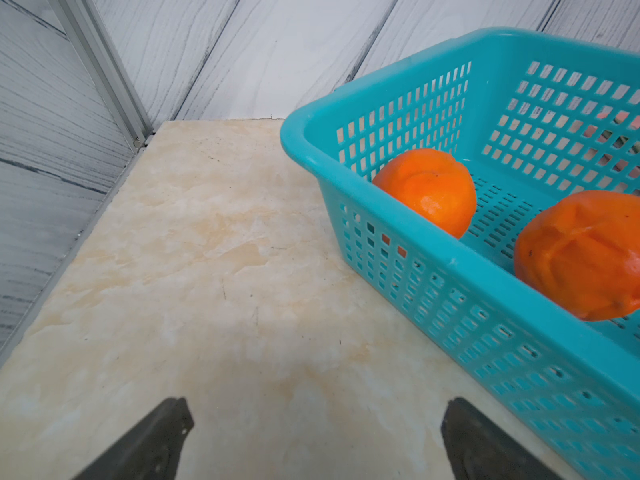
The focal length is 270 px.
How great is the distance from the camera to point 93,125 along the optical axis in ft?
1.049

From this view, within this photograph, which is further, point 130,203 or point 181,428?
point 130,203

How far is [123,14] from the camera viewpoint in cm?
29.0

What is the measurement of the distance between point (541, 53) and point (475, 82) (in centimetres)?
4.6

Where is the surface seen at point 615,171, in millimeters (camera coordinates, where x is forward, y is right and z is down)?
(238, 243, -54)

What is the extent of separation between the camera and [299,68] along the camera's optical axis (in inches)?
13.46

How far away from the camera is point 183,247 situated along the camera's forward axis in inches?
8.98

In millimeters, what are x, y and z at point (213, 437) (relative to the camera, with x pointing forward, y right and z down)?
(143, -60, 104)

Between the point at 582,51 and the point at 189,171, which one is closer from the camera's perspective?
the point at 582,51

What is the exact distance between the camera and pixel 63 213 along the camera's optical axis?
275mm

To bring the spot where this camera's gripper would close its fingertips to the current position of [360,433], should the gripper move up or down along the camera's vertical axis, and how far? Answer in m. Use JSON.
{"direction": "down", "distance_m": 0.046}

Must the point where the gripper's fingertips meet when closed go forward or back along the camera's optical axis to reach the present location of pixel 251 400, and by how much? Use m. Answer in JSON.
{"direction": "forward", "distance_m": 0.063}

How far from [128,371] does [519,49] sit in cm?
37.7

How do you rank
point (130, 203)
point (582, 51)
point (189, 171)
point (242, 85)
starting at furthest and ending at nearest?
point (242, 85)
point (189, 171)
point (130, 203)
point (582, 51)

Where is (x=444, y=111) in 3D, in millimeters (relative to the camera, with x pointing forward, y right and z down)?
(253, 111, -107)

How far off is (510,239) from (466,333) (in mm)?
138

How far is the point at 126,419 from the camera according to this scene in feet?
0.480

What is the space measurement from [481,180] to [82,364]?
1.211ft

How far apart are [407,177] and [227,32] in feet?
0.894

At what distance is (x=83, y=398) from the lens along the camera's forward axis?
0.497 ft

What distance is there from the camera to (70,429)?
14.2 cm

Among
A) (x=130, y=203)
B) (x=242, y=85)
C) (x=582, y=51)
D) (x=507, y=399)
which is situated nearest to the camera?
(x=507, y=399)

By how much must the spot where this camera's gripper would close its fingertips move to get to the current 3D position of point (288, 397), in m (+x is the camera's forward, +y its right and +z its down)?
(0.065, -0.014, 0.034)

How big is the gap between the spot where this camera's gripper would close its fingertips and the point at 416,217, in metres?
0.079

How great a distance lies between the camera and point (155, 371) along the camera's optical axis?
0.163 m

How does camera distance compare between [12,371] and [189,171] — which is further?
[189,171]

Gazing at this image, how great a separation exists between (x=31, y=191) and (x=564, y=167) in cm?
50.7
